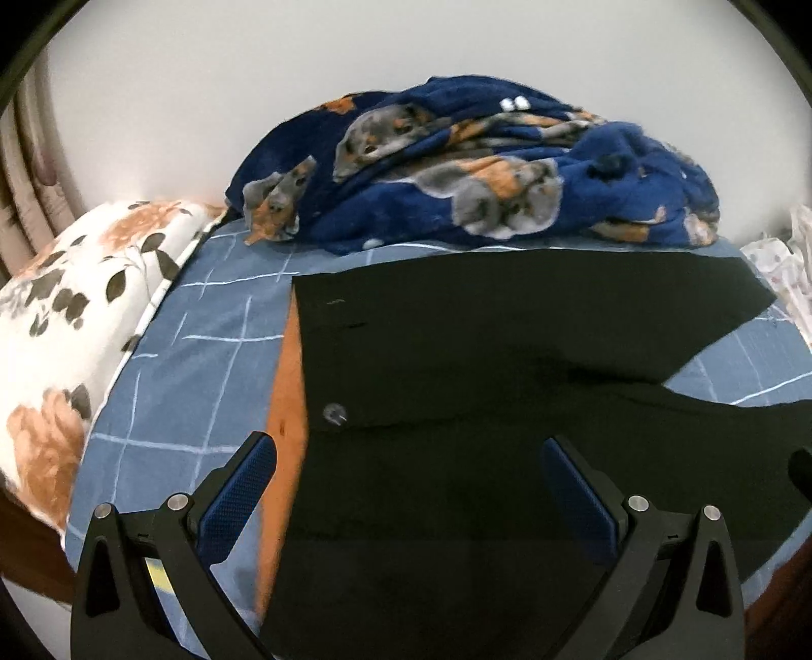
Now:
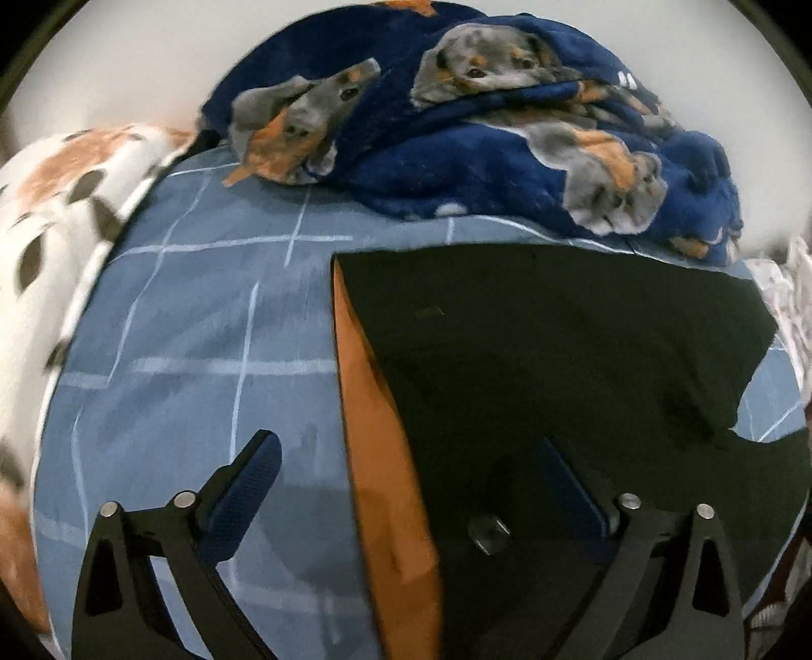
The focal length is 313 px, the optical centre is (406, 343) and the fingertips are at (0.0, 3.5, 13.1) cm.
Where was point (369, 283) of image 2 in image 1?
[310, 292]
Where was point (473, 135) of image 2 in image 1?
[374, 191]
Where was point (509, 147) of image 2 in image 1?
[401, 193]
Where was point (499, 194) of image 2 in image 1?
[403, 226]
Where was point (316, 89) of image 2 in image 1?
[282, 181]
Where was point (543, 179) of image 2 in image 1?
[435, 208]
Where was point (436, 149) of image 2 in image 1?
[353, 206]
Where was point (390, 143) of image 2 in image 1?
[330, 208]
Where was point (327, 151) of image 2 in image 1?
[295, 218]
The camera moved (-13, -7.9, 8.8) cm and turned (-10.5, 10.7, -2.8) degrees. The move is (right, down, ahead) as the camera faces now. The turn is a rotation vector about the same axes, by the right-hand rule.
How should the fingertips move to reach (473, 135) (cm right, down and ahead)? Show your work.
Match in image 1: (374, 191)
Lens distortion: too large to triangulate
Depth ≈ 18.8 cm
Right of the camera ≈ 4.9 cm
Down from the camera ≈ -15.3 cm
From the fingertips = (right, down, depth) - fingertips = (4.9, -15.3, 18.8) - (0.0, 3.5, 13.1) = (4.9, -18.8, 5.7) cm
Between the fingers? no
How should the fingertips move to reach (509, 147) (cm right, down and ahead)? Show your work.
Match in image 1: (401, 193)
Lens distortion: too large to triangulate
Depth ≈ 19.4 cm
Right of the camera ≈ 7.8 cm
Down from the camera ≈ -14.9 cm
From the fingertips = (right, down, depth) - fingertips = (7.8, -14.9, 19.4) - (0.0, 3.5, 13.1) = (7.8, -18.4, 6.3) cm
Between the fingers? no
